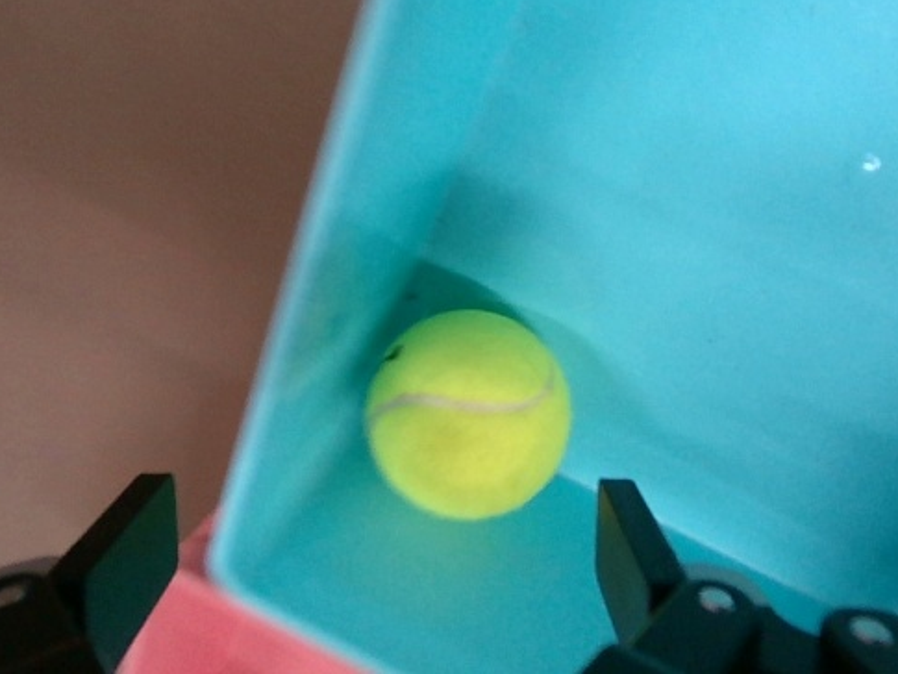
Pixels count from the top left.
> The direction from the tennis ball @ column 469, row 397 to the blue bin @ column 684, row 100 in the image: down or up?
Up.
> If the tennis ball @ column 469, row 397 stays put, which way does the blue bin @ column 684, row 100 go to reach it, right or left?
Left.
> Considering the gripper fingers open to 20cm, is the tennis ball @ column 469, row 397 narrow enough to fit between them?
Yes.
